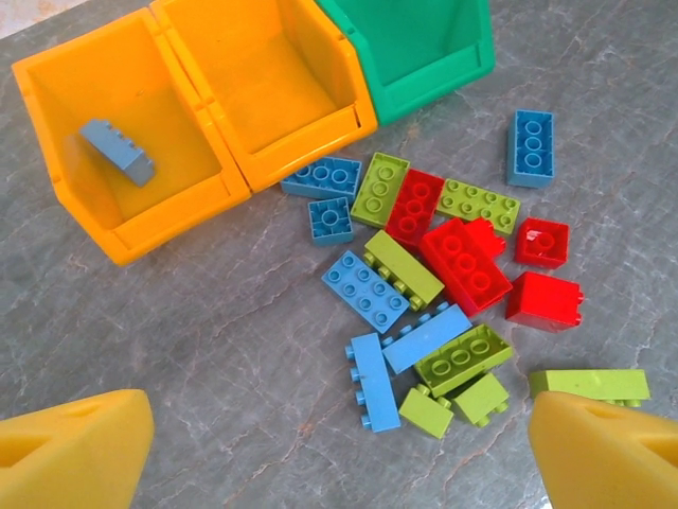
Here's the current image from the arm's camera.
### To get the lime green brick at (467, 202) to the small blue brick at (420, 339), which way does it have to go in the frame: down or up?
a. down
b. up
a

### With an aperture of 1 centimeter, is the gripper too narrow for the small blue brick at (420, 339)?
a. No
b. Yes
b

